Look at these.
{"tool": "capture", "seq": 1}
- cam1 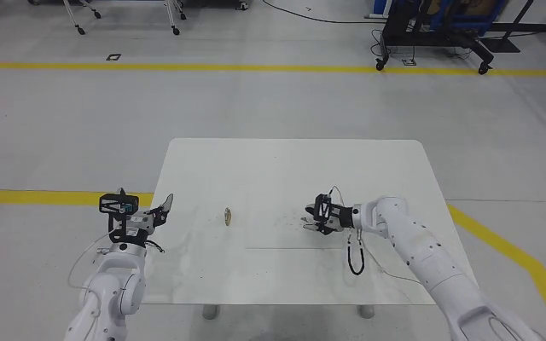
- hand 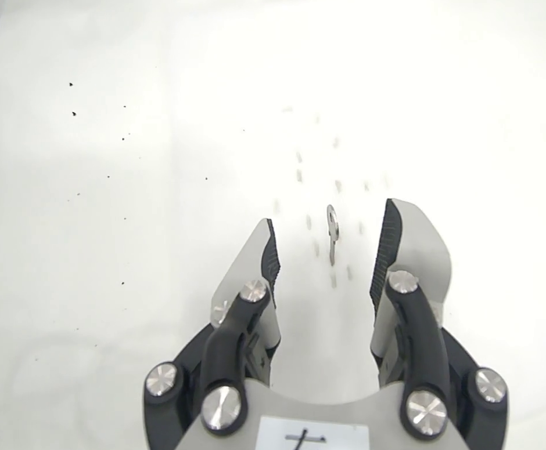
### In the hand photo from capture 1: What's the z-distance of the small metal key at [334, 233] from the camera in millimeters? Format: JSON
{"value_mm": 162}

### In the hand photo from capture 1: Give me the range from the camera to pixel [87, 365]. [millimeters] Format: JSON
{"value_mm": 162}

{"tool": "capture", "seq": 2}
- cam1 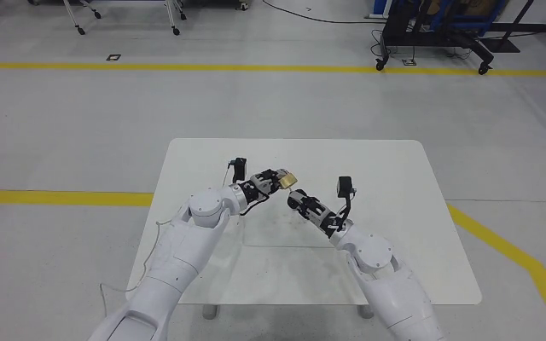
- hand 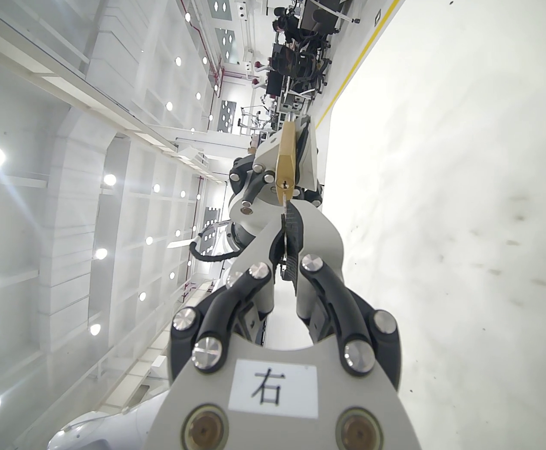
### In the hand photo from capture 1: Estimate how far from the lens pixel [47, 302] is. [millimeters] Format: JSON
{"value_mm": 175}

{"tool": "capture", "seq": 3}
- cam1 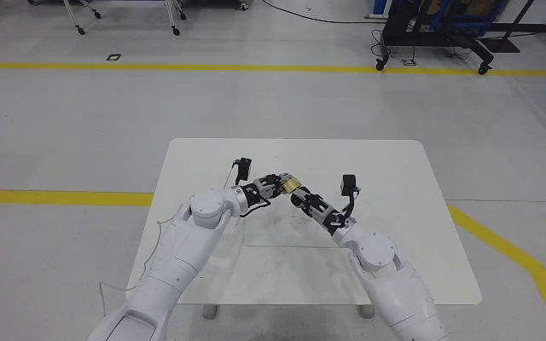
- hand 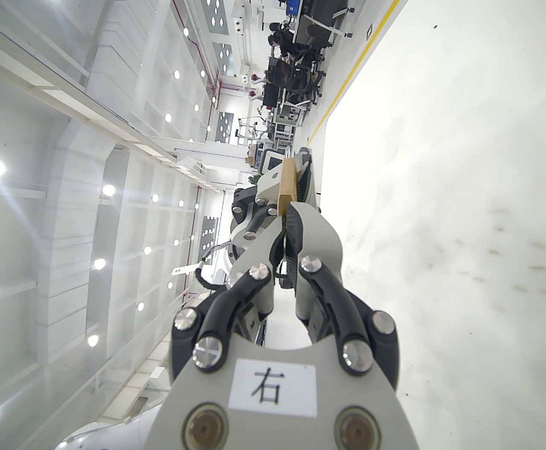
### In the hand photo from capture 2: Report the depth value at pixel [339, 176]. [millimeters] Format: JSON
{"value_mm": 473}

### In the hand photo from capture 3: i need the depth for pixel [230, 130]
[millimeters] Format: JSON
{"value_mm": 6547}

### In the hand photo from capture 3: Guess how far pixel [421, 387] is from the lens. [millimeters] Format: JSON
{"value_mm": 191}

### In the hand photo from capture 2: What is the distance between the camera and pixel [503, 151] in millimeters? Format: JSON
{"value_mm": 135}

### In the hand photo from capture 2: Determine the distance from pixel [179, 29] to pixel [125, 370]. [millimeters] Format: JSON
{"value_mm": 7713}

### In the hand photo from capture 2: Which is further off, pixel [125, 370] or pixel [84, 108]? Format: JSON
{"value": "pixel [125, 370]"}

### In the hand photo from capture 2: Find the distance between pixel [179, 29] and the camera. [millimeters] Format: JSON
{"value_mm": 4125}

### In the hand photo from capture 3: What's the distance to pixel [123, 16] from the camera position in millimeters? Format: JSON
{"value_mm": 2865}

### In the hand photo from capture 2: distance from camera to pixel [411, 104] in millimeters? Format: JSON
{"value_mm": 243}

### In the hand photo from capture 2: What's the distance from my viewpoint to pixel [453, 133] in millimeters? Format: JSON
{"value_mm": 180}

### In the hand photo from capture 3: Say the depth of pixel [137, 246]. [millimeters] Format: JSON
{"value_mm": 4504}

